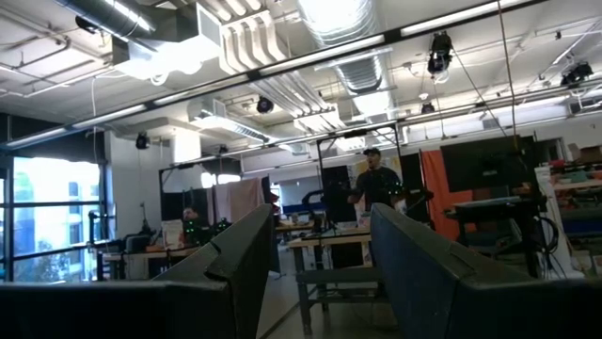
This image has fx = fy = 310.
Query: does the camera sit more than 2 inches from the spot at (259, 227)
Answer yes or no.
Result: yes
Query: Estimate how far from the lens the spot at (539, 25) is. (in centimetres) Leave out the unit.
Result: 320.2
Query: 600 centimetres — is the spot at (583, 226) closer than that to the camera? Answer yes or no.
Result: yes
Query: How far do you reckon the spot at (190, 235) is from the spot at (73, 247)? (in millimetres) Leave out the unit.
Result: 1870
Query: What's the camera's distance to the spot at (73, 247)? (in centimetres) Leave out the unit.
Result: 361.0
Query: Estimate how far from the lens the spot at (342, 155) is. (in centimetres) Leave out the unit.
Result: 442.7
